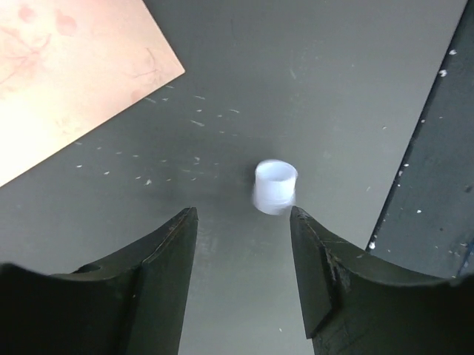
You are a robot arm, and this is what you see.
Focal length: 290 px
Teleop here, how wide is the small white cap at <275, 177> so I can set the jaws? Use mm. About 21 millimetres.
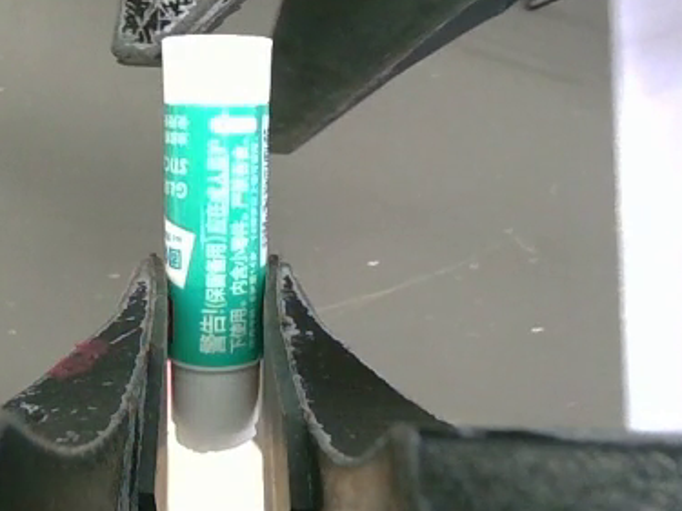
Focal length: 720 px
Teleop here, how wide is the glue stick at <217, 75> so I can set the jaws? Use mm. About 18 millimetres.
